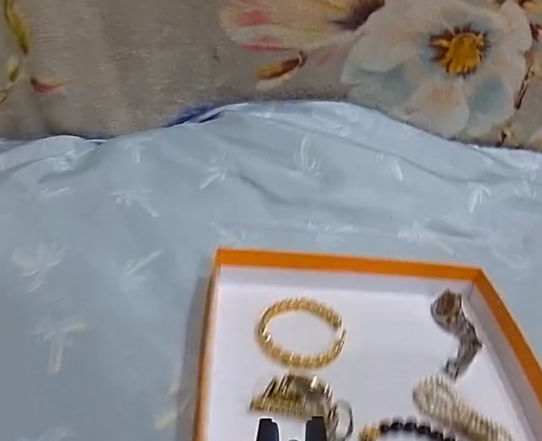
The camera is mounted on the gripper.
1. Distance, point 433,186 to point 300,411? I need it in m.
Roughly 0.295 m in a straight line.
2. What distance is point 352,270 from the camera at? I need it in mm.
Its depth is about 336 mm.
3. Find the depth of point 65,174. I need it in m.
Its depth is about 0.428 m.
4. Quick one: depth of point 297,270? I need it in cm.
Approximately 33.3 cm.
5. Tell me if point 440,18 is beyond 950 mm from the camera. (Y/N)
N
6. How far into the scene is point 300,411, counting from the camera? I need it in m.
About 0.233 m from the camera.
